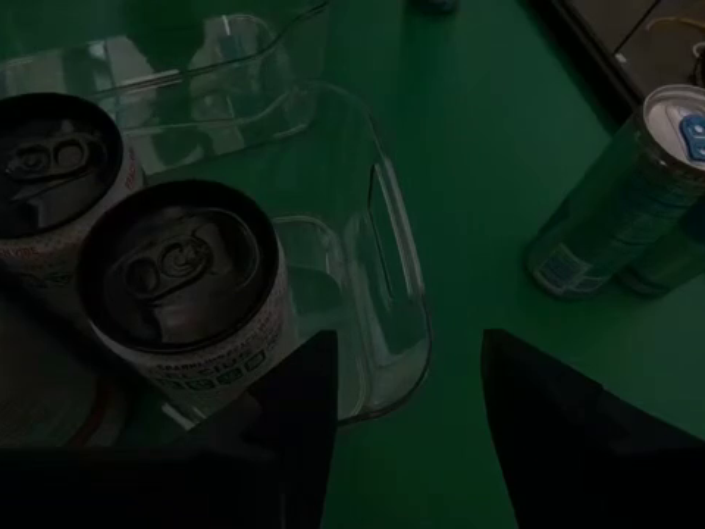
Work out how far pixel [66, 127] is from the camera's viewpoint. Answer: 15.2 cm
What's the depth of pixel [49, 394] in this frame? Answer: 18.0 cm
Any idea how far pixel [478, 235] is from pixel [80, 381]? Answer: 25.4 cm
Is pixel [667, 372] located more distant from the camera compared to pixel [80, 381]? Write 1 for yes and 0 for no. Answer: 1
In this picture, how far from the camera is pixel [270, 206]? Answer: 33.1 cm
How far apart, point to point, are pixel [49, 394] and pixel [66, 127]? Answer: 10.1 cm
